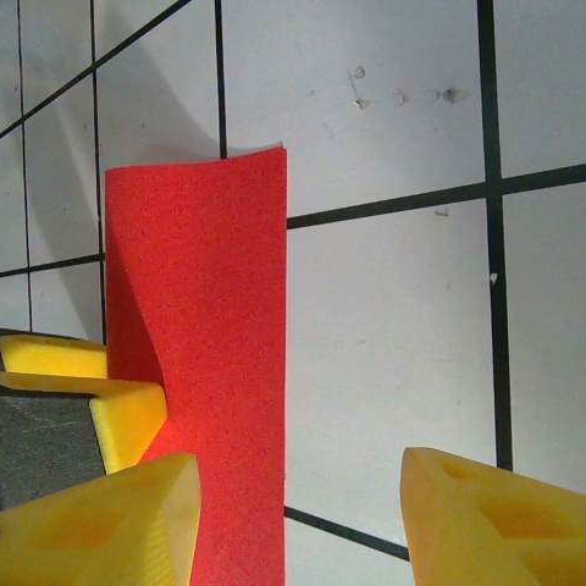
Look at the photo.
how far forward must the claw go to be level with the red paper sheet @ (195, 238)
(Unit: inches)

Along the tool axis, the red paper sheet @ (195, 238) sits beyond the tool tip by 4 in.

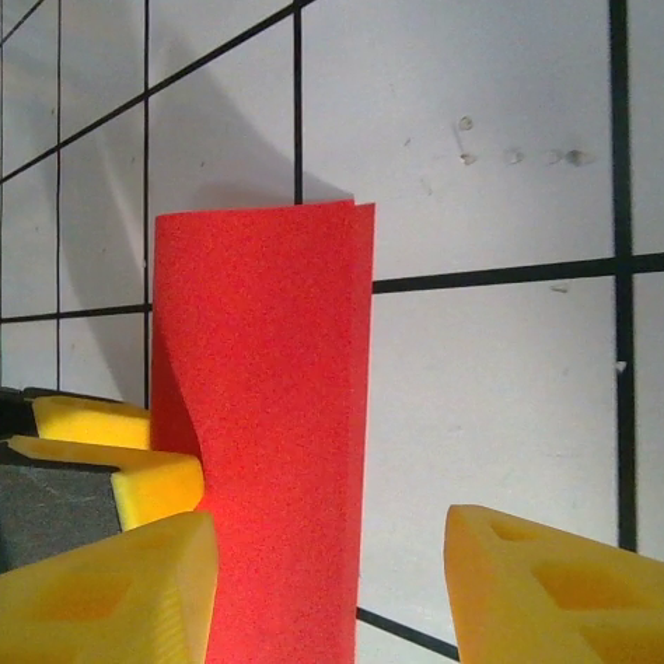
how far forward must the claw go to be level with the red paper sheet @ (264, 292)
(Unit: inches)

Along the tool axis, the red paper sheet @ (264, 292) sits beyond the tool tip by 4 in.

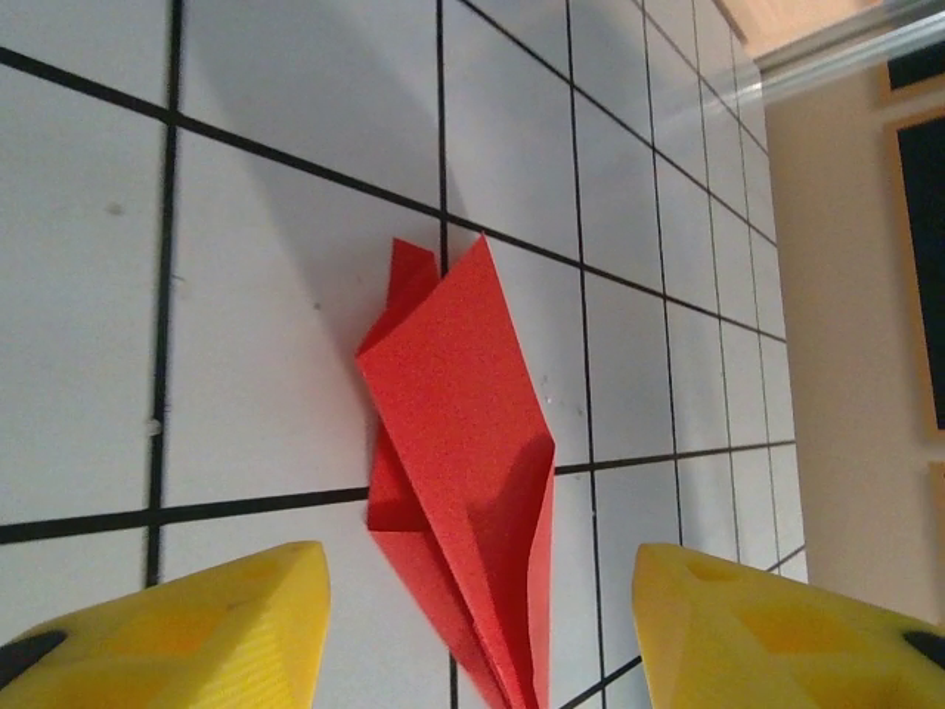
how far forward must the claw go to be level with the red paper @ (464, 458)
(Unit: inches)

Along the tool axis, the red paper @ (464, 458) sits beyond the tool tip by 4 in.

